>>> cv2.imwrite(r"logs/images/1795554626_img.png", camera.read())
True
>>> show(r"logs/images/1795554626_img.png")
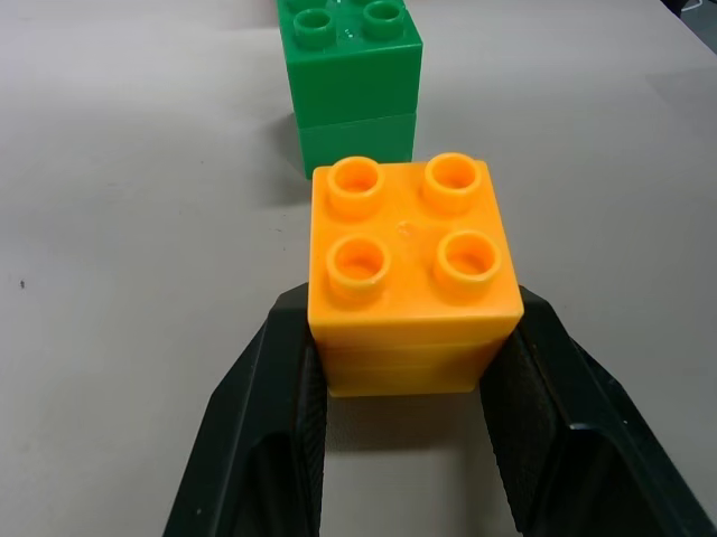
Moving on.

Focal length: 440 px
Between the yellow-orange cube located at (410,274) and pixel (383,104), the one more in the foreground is the yellow-orange cube located at (410,274).
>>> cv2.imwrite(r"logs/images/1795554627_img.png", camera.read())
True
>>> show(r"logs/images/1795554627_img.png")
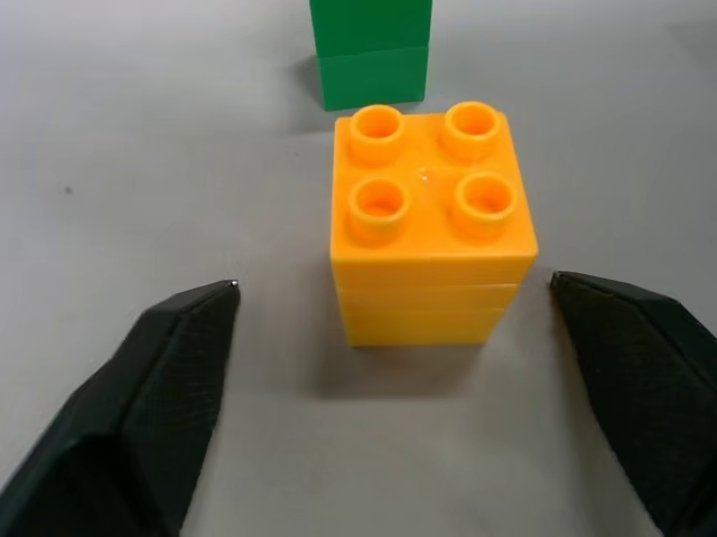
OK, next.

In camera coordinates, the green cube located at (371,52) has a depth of 0.114 m.
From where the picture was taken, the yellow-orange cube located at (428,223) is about 0.068 m away.
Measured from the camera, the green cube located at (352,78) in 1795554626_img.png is 0.098 m away.
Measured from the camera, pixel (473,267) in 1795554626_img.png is 0.071 m away.
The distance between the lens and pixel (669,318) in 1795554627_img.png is 0.068 m.
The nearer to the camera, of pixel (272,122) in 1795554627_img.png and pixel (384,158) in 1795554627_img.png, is pixel (384,158) in 1795554627_img.png.
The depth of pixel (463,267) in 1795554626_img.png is 0.071 m.
